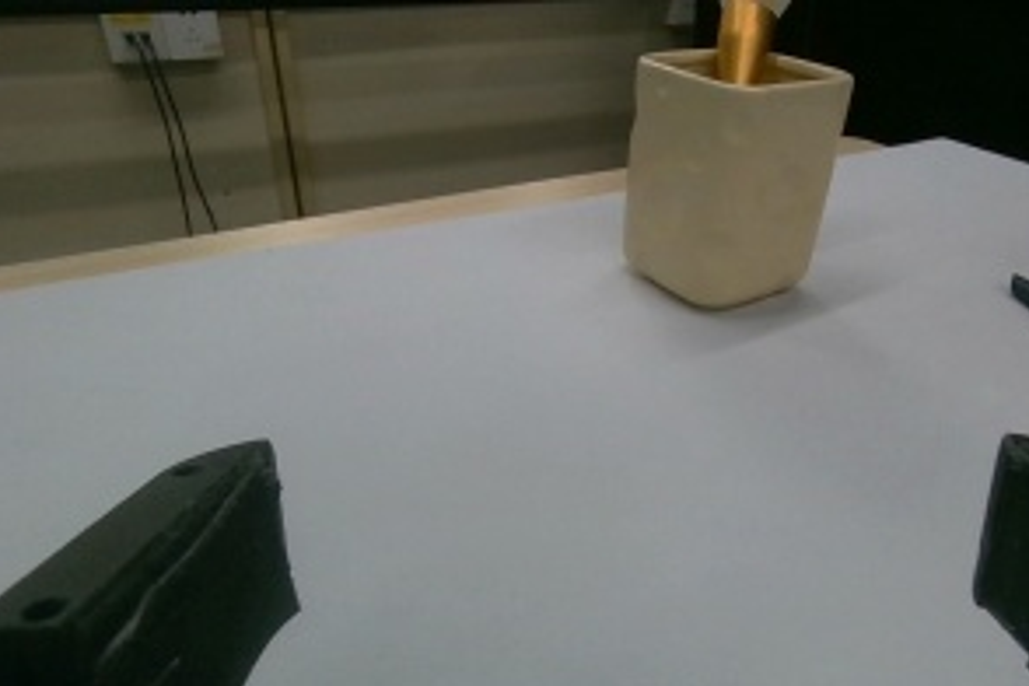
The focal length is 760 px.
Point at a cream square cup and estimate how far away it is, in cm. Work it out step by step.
Location: (733, 145)
Opposite edges: (723, 305), (744, 89)
Size in pixels = √((744 − 723)² + (305 − 89)²) = 217 px
Physical size ≈ 9.9 cm
Depth = focal length × physical size ÷ size in pixels = 760 × 9.9 ÷ 217 = 34.7 cm
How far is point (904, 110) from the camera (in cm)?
108.4
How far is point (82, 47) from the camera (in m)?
1.164
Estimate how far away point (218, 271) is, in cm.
39.9
